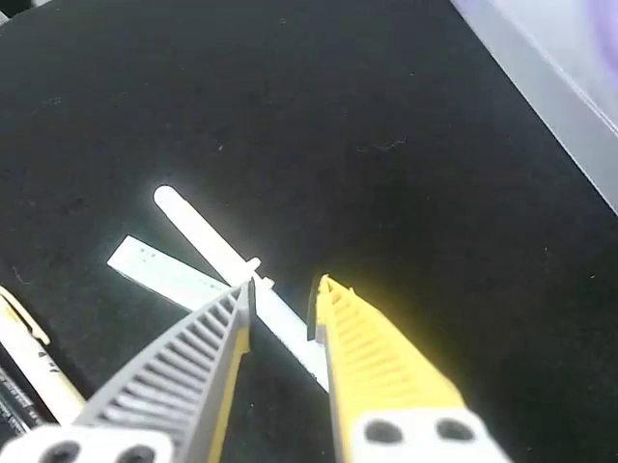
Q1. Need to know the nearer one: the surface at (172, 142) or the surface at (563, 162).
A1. The surface at (563, 162)

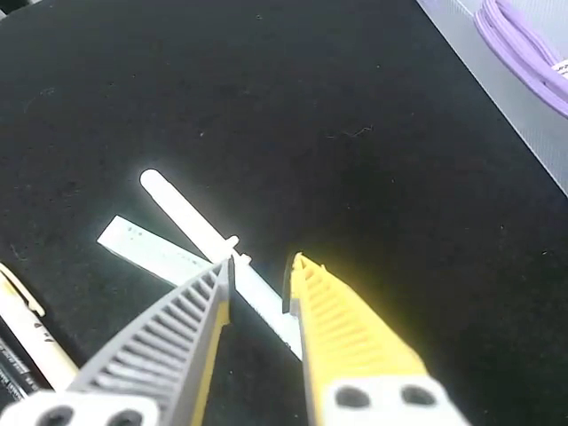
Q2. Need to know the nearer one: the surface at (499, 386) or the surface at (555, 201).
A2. The surface at (499, 386)

